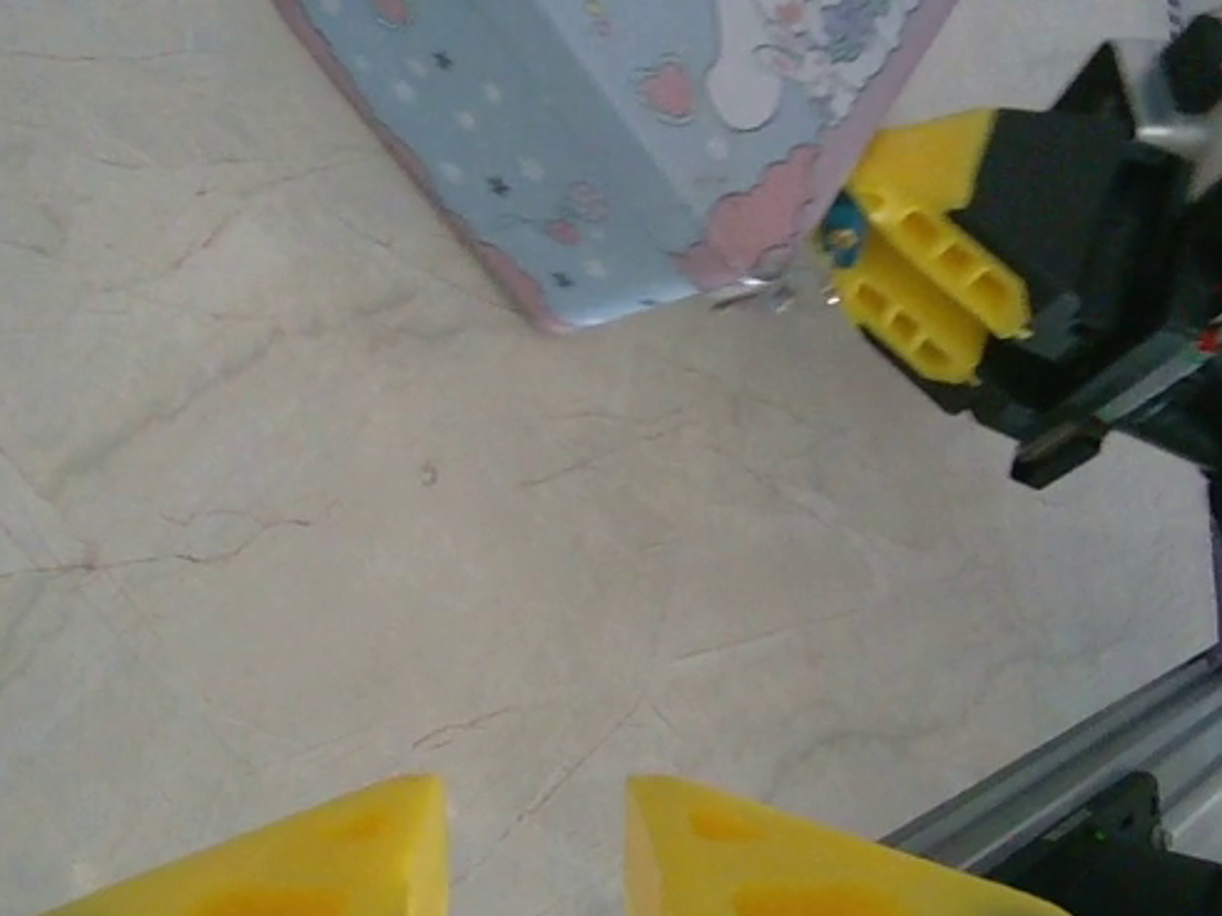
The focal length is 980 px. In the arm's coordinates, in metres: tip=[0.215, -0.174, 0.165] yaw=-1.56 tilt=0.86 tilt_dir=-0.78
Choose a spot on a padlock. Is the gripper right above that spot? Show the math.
Padlock: at (842, 235)
Going straight down, the gripper lands at: (87, 682)
Offset right in the image ≈ 0.170 m
Offset up in the image ≈ 0.113 m
Image right, in the arm's axes = (cos(yaw), sin(yaw)) = (cos(-1.56), sin(-1.56)) = (0.011, -1.000)
Image up, in the arm's axes = (-sin(yaw), cos(yaw)) = (1.000, 0.011)
Move = offset right * image right + offset up * image up = 0.170 * (0.011, -1.000) + 0.113 * (1.000, 0.011) = (0.115, -0.169) m
Goal = tip + move = (0.215, -0.174) + (0.115, -0.169) = (0.330, -0.343) m
Length of the move = sqrt(0.115^2 + (-0.169)^2) = 0.204 m
Lined up (within 0.02 m)? 0.204 >= 0.02, so no
